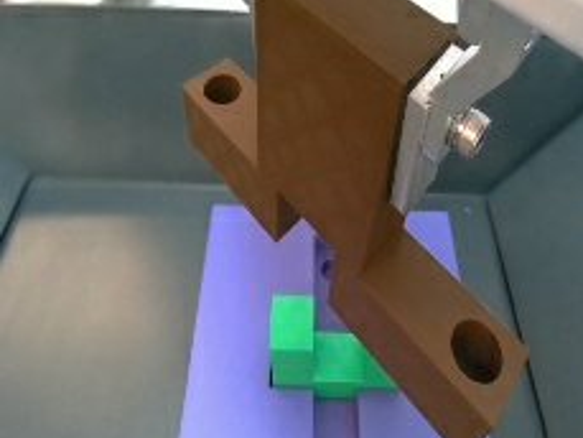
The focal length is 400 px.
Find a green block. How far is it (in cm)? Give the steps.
Position in the image: (294, 317)
Edges: (271, 341), (314, 341)
Size in pixels = 314 - 271 = 43 px
True size ≈ 2.9 cm
Depth = focal length × true size / size in pixels = 400 × 2.9 / 43 = 27.0 cm
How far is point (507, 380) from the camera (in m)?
0.14
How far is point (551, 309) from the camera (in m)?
0.37
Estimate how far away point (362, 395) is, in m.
0.31
